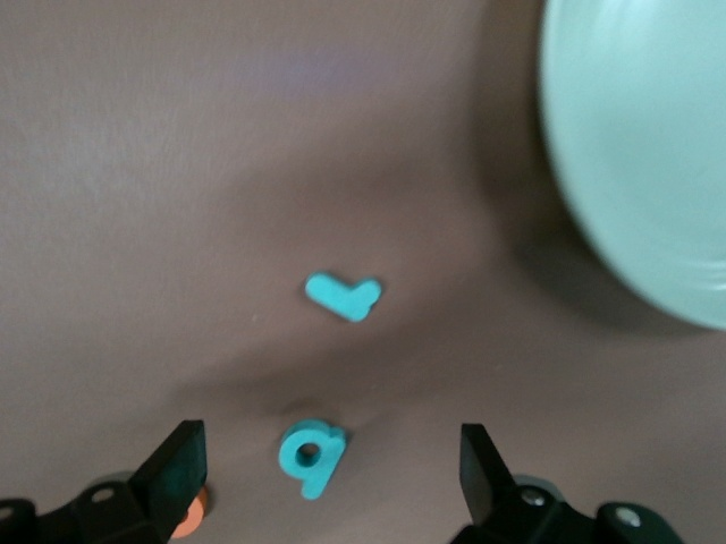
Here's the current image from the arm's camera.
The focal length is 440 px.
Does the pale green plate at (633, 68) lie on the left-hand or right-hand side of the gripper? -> right
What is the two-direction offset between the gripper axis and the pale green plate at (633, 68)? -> right: 10.7 cm; up: 13.3 cm
